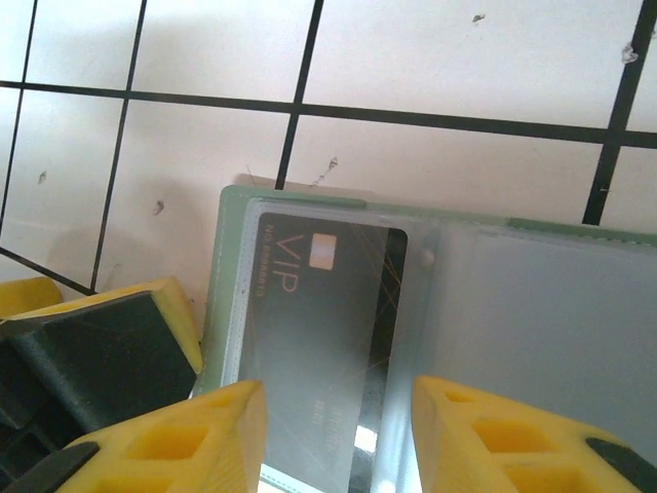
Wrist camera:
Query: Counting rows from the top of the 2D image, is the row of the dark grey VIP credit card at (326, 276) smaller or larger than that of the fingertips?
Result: The row number is smaller for the dark grey VIP credit card at (326, 276).
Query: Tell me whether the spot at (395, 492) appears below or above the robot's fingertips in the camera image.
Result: In the camera image, the spot at (395, 492) is below the robot's fingertips.
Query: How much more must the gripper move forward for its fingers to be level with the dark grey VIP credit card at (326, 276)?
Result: Only counting the approach direction, the dark grey VIP credit card at (326, 276) is forward of the fingertip plane by 46 millimeters.
